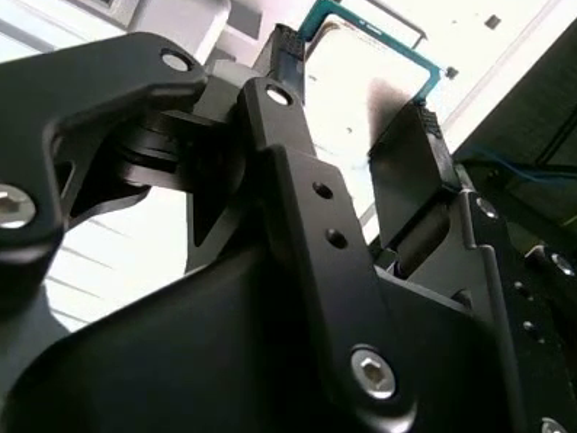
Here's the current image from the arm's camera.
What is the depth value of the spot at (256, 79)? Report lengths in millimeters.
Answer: Approximately 115 mm
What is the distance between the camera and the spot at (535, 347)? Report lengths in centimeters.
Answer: Approximately 8.7 cm
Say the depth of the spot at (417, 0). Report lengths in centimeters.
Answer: Approximately 33.0 cm
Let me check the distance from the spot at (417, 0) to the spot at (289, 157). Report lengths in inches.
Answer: Approximately 10.8 in
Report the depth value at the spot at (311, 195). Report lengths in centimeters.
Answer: Approximately 8.9 cm
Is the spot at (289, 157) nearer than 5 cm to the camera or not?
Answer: No
